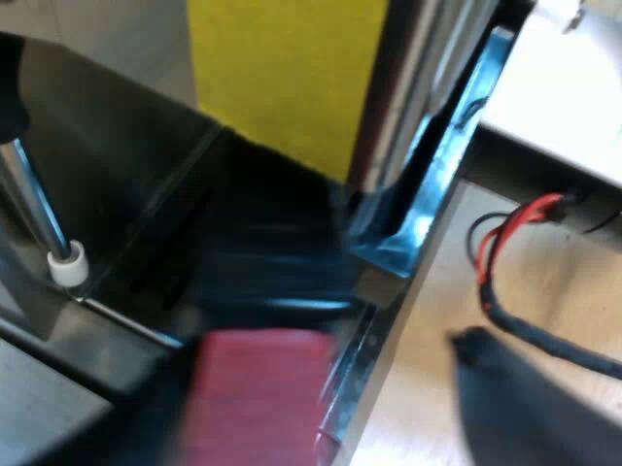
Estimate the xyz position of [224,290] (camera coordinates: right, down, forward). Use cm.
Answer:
(-1.5, 0.7, 9.5)

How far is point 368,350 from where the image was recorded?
10.16 inches

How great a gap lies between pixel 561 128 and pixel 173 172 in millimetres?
190

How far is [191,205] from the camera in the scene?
0.285 meters

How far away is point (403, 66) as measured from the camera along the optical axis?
0.236 feet

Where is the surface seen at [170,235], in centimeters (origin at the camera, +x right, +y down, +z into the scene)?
(-6.9, -0.6, 27.4)

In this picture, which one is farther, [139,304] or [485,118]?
[139,304]

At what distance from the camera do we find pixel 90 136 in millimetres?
216

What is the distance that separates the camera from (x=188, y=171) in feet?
0.968

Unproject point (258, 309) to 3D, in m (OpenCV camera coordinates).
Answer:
(-0.010, 0.010, 0.094)

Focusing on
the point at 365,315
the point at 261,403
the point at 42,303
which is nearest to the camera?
the point at 261,403

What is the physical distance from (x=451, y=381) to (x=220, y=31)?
0.213ft

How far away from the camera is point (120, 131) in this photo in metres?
0.234

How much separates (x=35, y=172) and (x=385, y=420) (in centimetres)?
20.0

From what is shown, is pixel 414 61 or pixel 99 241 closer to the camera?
pixel 414 61

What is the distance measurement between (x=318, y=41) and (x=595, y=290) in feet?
1.085

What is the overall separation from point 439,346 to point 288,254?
1.28 inches

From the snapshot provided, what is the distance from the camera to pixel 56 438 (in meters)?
0.225

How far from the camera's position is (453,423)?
9.9 cm

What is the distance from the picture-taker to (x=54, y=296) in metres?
0.240

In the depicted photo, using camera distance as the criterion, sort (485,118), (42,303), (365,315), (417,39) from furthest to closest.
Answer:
(365,315) > (42,303) > (485,118) > (417,39)

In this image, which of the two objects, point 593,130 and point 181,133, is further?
point 181,133

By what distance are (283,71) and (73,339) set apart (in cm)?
20.3
